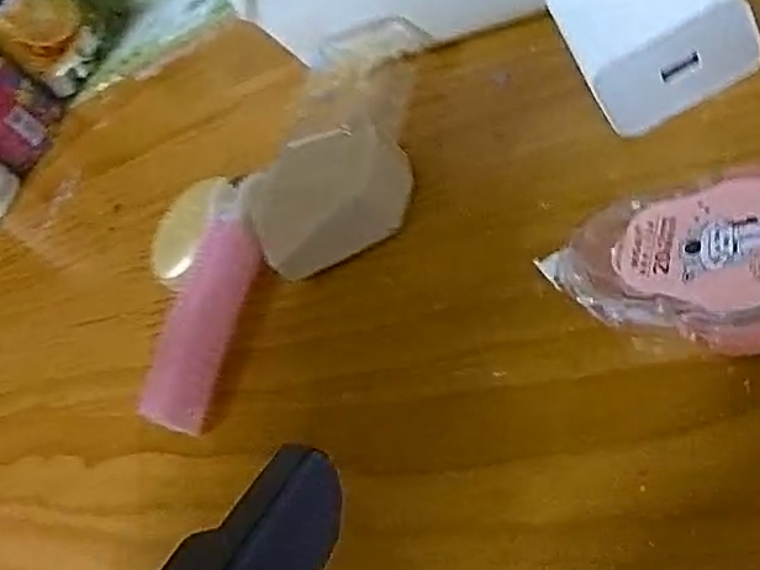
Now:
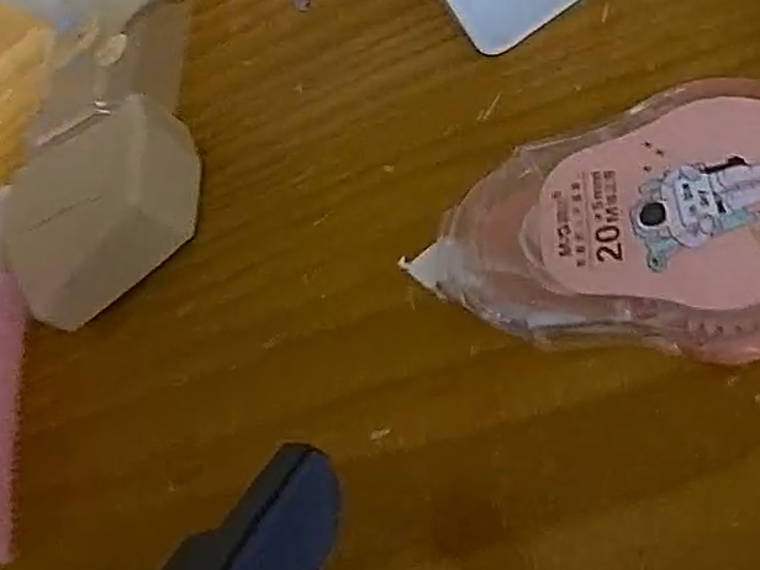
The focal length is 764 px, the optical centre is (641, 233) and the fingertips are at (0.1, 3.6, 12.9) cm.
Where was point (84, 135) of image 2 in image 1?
[327, 146]
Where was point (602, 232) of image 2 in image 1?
[660, 255]
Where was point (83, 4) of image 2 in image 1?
[337, 53]
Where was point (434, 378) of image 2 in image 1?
[543, 342]
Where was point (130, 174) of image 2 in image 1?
[358, 179]
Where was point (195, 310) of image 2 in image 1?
[390, 279]
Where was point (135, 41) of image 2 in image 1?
[375, 87]
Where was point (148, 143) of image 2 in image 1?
[377, 160]
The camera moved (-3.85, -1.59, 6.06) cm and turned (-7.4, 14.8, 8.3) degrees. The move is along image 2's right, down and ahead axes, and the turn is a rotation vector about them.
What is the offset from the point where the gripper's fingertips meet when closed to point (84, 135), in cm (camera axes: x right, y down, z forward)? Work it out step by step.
Match in image 1: (327, 146)
Lens distortion: too large to triangulate
Depth ≈ 15.1 cm
Right of the camera ≈ -13.8 cm
Down from the camera ≈ -2.4 cm
From the fingertips = (right, down, depth) − fingertips = (-13.8, -2.4, 15.1) − (0.1, 3.6, 12.9) = (-13.9, -6.0, 2.2) cm
Between the fingers? no
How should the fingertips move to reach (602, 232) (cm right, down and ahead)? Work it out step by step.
Match in image 1: (660, 255)
Lens distortion: small
Without the rotation = (660, 255) rotated by (7.4, -14.8, -8.3) degrees = (455, 167)
Disparity in x = 455 − 602 = -147 px
Pixels from centre = 455 − 641 = -186 px
Depth = (focal length × move right − pixels from centre × move ahead) ÷ disparity = (764 × (-3.85) − (-186) × 6.06) ÷ (-147) = (-2941.4 − (-1127.16)) ÷ (-147) = -1814.24 ÷ (-147) = 12.3 cm
Right of the camera = (x − centre x) × depth ÷ focal length = (602 − 641) × 12.3 ÷ 764 = -0.6 cm
Down from the camera = (y − centre y) × depth ÷ focal length = (232 − 233) × 12.3 ÷ 764 = 0.0 cm
From the fingertips = (right, down, depth) − fingertips = (-0.6, 0.0, 12.3) − (0.1, 3.6, 12.9) = (-0.7, -3.6, -0.6) cm
Between the fingers? no
